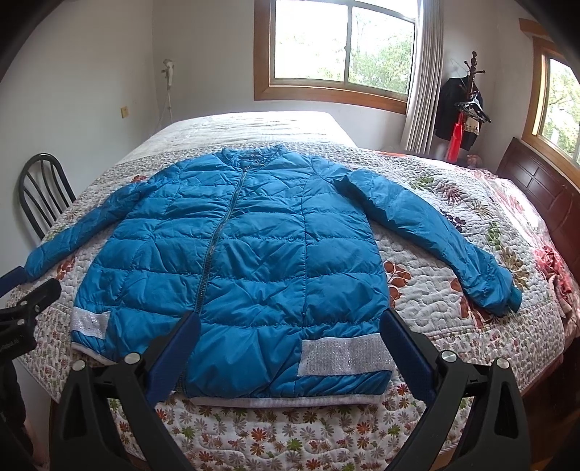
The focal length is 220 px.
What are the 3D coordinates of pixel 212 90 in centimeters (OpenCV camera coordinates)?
(-68.7, -138.7, 151.8)

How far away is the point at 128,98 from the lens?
1.105 meters

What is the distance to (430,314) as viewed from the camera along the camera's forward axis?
243 millimetres

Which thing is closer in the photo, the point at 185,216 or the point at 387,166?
the point at 185,216

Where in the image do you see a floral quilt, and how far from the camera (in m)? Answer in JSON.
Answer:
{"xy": [435, 290], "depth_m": 0.270}

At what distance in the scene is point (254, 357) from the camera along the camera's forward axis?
18.5 cm

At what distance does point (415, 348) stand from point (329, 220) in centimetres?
27.1

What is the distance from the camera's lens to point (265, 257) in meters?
0.279

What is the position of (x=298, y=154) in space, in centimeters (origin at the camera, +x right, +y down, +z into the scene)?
(2.1, -23.5, 53.2)

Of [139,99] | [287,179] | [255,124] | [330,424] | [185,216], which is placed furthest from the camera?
[139,99]

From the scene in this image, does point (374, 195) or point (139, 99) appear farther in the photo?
point (139, 99)

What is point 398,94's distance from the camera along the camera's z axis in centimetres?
162.5

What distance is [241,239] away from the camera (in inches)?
11.67

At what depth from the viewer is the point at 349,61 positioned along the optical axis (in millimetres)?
1465

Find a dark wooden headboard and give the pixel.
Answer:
(537, 192)

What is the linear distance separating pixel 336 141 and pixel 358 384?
29.36 inches

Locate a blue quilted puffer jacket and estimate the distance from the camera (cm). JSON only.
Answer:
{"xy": [250, 254], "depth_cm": 27.9}

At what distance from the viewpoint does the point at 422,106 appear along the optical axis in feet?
4.891

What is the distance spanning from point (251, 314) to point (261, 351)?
0.044 meters

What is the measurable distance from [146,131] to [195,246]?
193.3 cm
